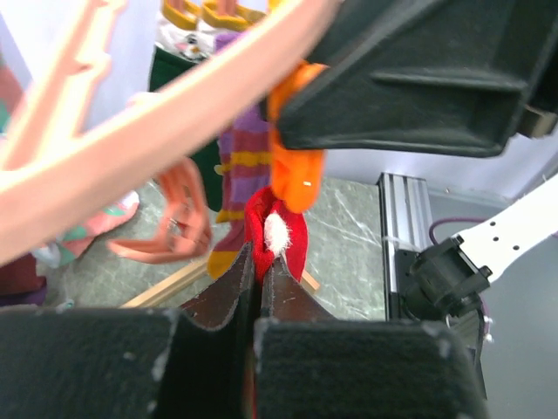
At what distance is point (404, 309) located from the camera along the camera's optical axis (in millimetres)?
508

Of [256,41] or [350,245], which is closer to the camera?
[256,41]

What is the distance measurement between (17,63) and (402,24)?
0.763 metres

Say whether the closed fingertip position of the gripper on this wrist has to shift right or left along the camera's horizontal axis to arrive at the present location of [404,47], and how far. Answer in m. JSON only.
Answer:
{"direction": "right", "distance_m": 0.044}

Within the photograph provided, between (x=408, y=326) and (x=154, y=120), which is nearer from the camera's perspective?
(x=408, y=326)

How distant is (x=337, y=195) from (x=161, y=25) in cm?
45.1

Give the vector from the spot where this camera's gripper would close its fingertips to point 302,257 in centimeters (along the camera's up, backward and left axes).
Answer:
(-0.6, -2.9, -1.9)

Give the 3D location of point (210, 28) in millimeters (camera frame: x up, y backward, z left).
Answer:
(146, -270, 54)

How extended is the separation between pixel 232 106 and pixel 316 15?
46mm

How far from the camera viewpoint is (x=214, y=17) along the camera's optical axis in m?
0.261

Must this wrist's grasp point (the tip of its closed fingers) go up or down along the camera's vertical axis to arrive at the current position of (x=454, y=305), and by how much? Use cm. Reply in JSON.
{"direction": "down", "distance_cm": 9.6}

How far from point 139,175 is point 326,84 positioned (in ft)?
0.202

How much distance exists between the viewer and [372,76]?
0.105m

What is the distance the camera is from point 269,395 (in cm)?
2.9

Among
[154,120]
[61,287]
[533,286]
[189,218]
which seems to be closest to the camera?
[154,120]

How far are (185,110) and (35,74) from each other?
29.98 inches

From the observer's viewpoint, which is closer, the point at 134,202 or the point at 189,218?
the point at 189,218

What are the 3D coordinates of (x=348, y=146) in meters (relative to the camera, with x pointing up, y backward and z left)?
(0.022, -0.116, -0.024)

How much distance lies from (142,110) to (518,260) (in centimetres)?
71.3

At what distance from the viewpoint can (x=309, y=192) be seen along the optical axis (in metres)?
0.132

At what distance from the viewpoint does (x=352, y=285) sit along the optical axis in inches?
21.33

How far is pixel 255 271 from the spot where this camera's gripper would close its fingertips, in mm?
36

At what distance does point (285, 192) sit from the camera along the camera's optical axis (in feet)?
0.438

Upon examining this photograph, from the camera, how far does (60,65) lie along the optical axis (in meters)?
0.098

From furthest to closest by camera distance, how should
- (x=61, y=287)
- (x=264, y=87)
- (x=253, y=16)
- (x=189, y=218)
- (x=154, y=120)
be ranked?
(x=61, y=287), (x=253, y=16), (x=189, y=218), (x=264, y=87), (x=154, y=120)

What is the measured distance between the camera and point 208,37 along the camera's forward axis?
0.916 feet

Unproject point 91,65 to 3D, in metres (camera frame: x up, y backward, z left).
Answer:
(0.047, -0.108, 0.059)
